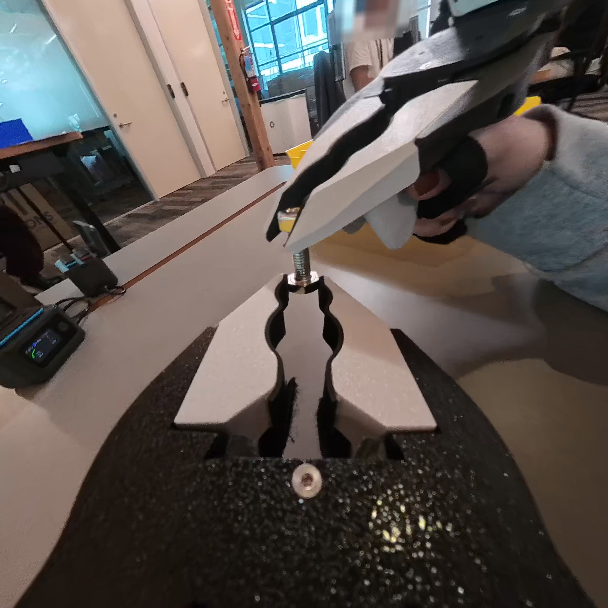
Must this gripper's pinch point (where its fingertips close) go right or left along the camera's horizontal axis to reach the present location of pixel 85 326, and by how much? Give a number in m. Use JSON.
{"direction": "left", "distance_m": 0.278}

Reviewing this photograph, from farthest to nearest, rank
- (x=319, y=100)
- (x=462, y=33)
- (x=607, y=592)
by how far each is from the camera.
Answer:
(x=319, y=100) > (x=462, y=33) > (x=607, y=592)

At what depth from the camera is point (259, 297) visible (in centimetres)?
11.2

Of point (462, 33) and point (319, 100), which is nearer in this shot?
point (462, 33)

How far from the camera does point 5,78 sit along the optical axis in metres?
2.407

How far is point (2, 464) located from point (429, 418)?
315 millimetres

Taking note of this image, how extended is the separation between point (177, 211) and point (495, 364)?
3.509m

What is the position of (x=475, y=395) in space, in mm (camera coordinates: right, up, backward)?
(114, -61, -169)

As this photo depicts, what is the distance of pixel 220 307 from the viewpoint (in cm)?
30.2

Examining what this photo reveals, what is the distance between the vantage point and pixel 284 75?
14.765 feet

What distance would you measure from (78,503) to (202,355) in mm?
41

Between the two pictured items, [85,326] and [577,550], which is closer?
[577,550]

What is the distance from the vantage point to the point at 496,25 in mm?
117

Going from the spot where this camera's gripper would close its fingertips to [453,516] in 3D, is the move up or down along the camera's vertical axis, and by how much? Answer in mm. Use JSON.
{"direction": "down", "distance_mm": 53}

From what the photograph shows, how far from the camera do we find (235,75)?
2954 mm

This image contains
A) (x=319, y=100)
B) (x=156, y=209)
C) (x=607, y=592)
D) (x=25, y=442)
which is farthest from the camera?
(x=156, y=209)

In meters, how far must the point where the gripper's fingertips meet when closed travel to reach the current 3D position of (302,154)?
0.313

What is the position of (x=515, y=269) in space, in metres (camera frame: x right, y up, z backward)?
(0.207, 0.034, -0.250)

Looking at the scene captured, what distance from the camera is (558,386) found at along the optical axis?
0.163 m

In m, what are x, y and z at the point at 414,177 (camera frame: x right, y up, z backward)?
(0.046, 0.053, -0.106)

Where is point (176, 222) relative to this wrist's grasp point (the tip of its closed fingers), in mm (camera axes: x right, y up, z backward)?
(-290, 171, -428)

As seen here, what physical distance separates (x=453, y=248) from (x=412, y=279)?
0.072 m

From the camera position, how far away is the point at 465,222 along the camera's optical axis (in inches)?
7.32

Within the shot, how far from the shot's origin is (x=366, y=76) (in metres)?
1.617

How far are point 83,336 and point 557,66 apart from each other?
3184 mm

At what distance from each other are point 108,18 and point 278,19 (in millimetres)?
2829

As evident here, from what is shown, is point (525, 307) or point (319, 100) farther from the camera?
point (319, 100)
